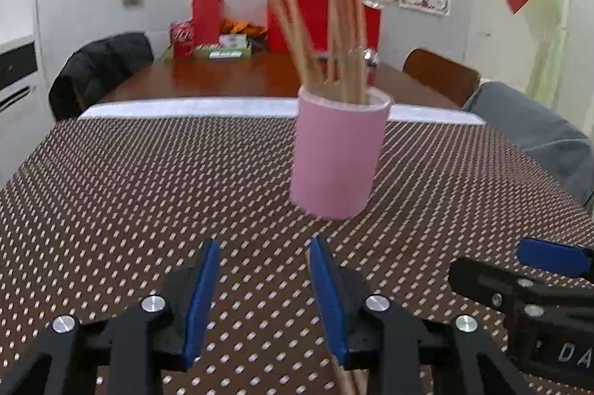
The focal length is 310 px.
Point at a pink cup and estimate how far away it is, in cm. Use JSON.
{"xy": [337, 136], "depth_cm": 23.4}
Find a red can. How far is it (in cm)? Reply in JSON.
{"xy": [180, 31], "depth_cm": 83.8}
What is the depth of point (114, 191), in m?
0.291
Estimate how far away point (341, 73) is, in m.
0.278
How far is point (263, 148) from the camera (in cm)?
38.5
